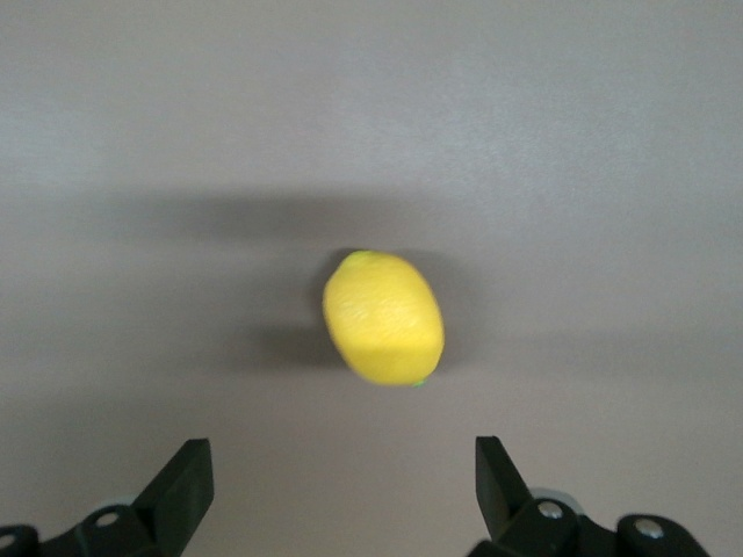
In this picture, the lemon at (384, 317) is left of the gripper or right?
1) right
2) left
1) right
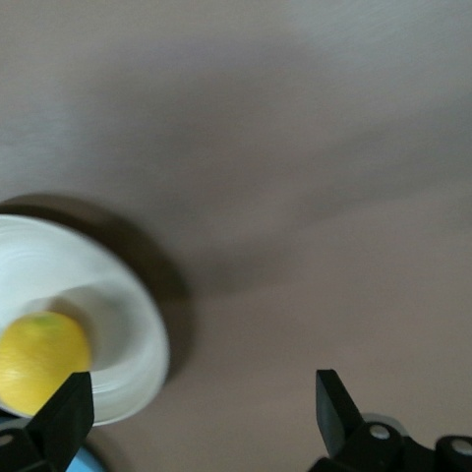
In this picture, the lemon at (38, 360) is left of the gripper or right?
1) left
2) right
1) left
